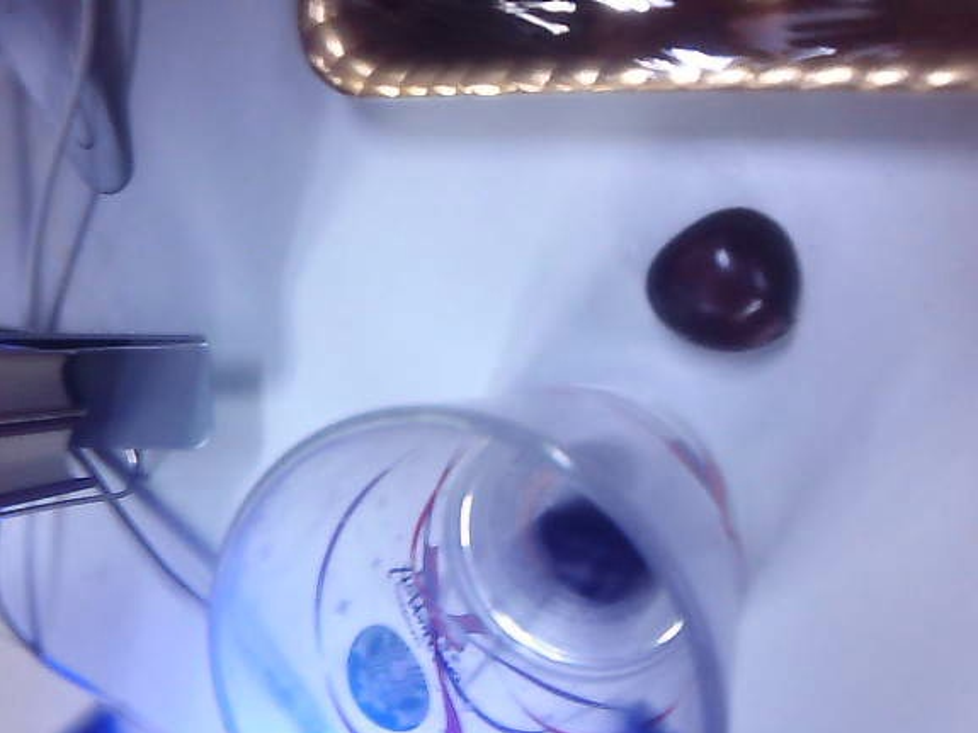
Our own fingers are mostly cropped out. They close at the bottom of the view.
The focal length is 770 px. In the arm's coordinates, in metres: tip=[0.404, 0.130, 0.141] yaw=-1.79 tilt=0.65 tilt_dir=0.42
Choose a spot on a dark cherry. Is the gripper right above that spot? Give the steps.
Dark cherry: pixel (591, 551)
Going straight down, the gripper lands at: (585, 546)
Error right in the picture ≈ 0.001 m
Error up in the picture ≈ -0.002 m
Picture right, in the arm's axes = (cos(yaw), sin(yaw)) = (cos(-1.79), sin(-1.79)) = (-0.217, -0.976)
Picture up, in the arm's axes = (-sin(yaw), cos(yaw)) = (0.976, -0.217)
Move = error right × picture right + error up × picture up = 0.001 × (-0.217, -0.976) + (-0.002) × (0.976, -0.217) = (-0.002, -0.001) m
New position = tip + move = (0.404, 0.130) + (-0.002, -0.001) = (0.402, 0.129) m
Length of the move = √((-0.002)² + (-0.001)²) = 0.002 m
Lined up (within 0.02 m)? 0.002 < 0.02, so yes
